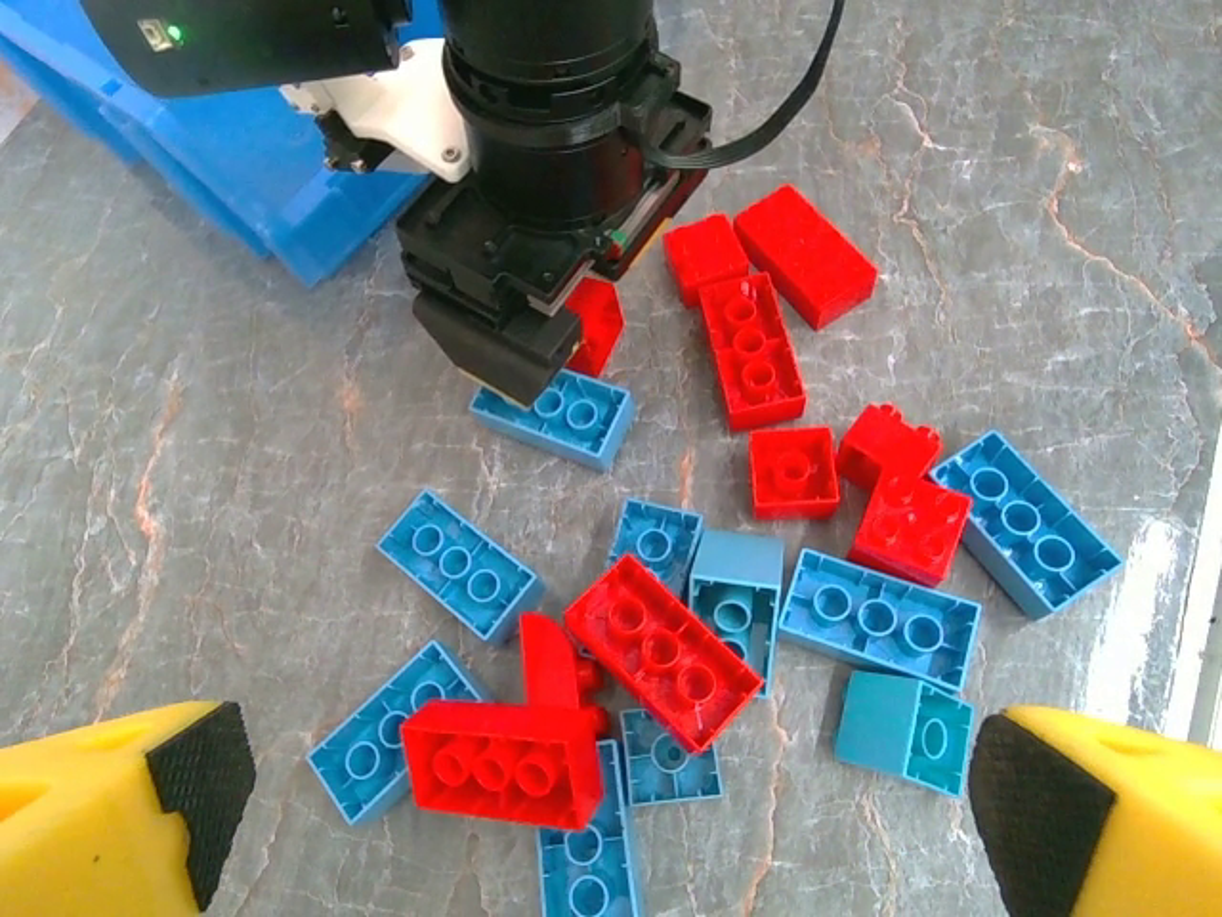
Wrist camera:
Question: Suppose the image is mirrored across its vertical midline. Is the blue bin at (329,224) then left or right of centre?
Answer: Right

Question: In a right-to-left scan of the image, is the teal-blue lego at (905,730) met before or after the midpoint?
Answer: Before

